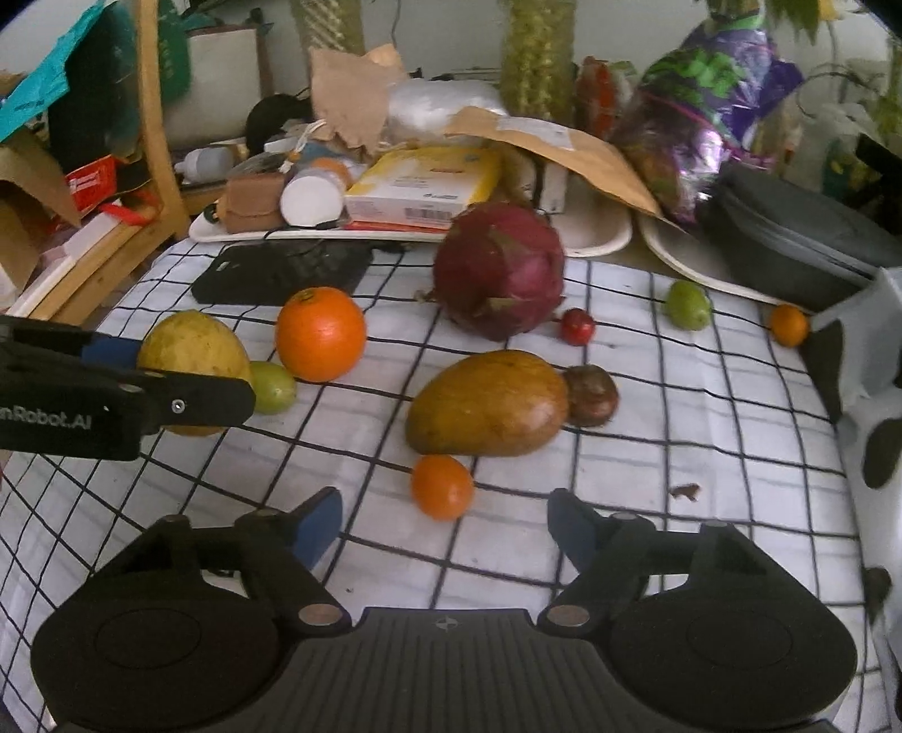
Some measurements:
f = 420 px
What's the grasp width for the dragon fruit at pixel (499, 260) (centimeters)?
About 6.9 cm, judging by the image.
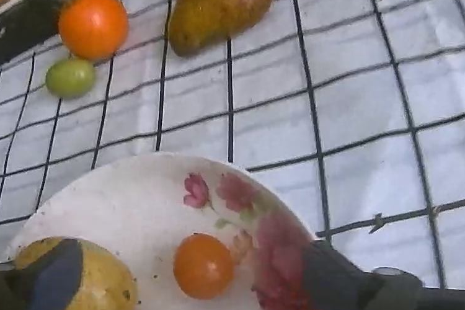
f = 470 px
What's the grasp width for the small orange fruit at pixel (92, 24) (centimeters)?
About 4.9 cm, judging by the image.
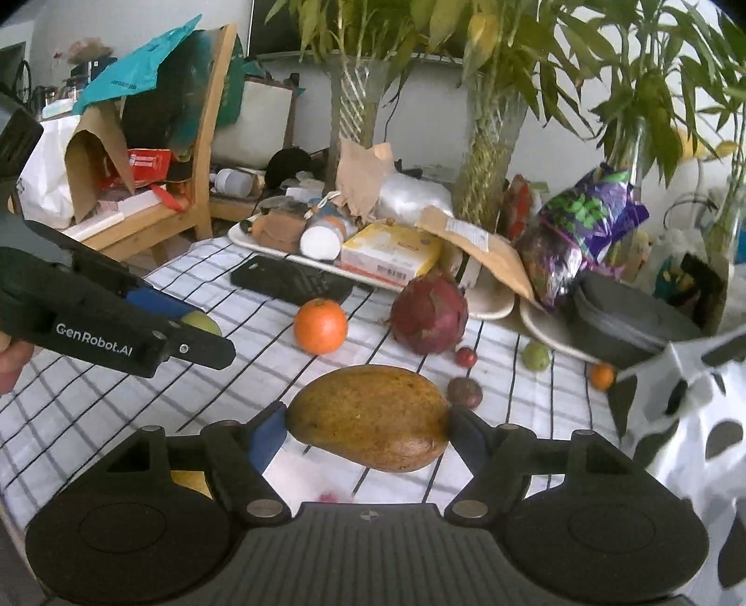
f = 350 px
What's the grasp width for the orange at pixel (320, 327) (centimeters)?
About 4.8 cm, judging by the image.
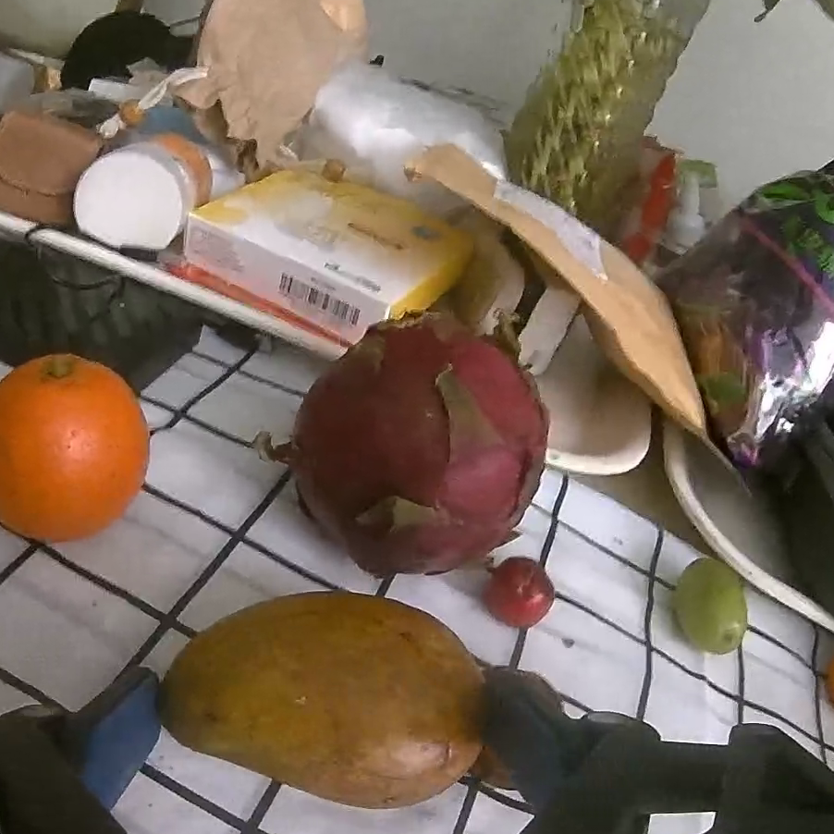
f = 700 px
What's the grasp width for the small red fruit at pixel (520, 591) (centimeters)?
About 2.1 cm, judging by the image.
